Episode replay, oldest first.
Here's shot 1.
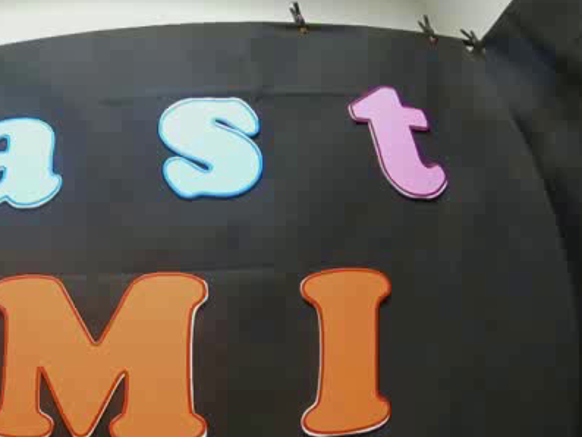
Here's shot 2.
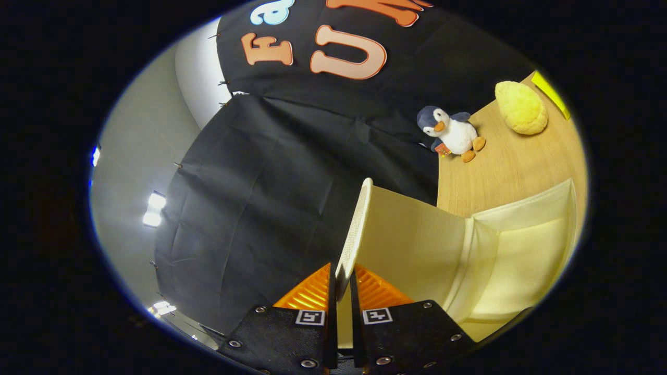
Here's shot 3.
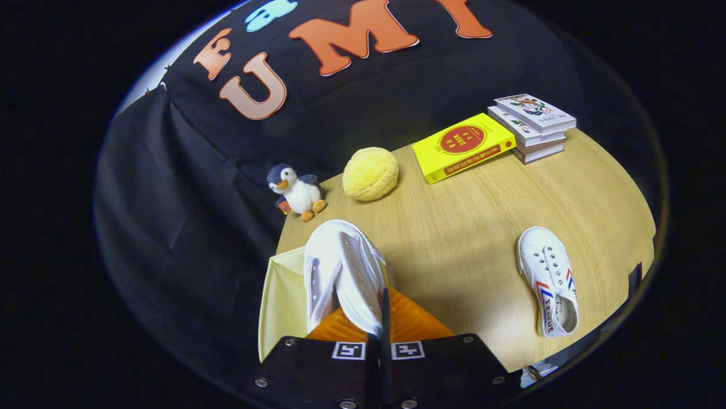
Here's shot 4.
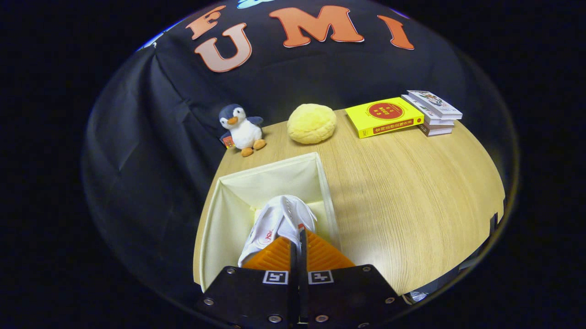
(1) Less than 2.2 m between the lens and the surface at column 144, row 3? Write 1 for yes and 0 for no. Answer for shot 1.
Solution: 1
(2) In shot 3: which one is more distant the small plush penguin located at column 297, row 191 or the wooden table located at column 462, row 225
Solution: The small plush penguin
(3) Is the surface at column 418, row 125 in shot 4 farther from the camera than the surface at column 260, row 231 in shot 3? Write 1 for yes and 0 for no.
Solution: 0
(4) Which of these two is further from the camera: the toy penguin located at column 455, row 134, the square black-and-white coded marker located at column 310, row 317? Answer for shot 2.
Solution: The toy penguin
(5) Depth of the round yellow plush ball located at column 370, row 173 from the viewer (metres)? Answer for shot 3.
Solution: Approx. 0.482 m
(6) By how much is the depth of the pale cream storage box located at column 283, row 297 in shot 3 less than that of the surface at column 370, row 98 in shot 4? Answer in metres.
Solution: 0.277 m
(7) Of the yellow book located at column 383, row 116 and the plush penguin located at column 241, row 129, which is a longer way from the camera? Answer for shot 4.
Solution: The plush penguin
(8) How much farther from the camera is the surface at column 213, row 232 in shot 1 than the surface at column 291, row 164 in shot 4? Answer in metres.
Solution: 0.578 m
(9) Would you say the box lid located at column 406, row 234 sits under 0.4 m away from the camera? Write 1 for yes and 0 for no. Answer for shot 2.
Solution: 1
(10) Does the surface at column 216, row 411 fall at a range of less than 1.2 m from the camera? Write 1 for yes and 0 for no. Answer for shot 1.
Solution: 1
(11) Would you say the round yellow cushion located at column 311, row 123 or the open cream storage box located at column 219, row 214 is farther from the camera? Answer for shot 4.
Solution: The round yellow cushion
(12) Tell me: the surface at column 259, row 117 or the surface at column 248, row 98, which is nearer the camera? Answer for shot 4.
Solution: The surface at column 259, row 117
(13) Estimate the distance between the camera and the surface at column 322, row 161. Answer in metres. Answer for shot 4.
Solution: Approx. 0.431 m
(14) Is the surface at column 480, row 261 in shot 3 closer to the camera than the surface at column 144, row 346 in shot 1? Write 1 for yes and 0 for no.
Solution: 1
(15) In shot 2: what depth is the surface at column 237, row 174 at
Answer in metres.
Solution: Approx. 0.740 m
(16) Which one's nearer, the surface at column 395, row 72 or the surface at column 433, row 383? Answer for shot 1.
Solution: The surface at column 433, row 383
